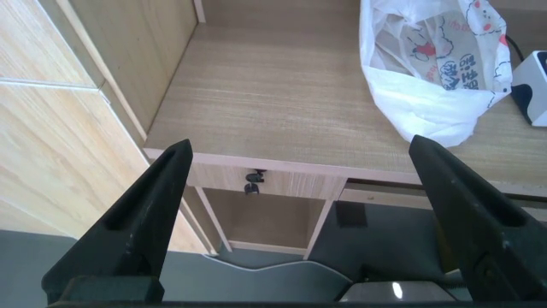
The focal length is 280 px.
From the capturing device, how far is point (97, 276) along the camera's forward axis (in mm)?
67

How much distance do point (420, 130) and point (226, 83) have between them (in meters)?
0.322

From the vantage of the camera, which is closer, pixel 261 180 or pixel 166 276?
pixel 261 180

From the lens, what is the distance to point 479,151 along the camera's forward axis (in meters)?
0.427

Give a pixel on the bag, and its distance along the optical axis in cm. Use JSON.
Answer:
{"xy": [436, 69], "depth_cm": 51.8}

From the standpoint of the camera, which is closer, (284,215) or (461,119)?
(461,119)

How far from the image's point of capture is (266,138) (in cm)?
42.7

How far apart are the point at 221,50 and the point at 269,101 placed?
16.4 centimetres

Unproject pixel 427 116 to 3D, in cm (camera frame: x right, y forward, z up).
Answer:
(21.9, 39.3, 6.0)

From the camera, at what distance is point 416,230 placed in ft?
3.545

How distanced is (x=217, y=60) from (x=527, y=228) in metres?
0.521

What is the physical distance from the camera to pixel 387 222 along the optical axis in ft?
3.595

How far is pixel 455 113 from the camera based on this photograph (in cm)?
39.0

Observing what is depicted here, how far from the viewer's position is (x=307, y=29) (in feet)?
1.928

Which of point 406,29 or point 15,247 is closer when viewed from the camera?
point 406,29

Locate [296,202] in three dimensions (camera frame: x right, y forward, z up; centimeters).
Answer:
(8.4, 100.6, -15.5)

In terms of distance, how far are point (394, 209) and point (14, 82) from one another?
1.170 meters

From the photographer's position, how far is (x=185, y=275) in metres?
0.986
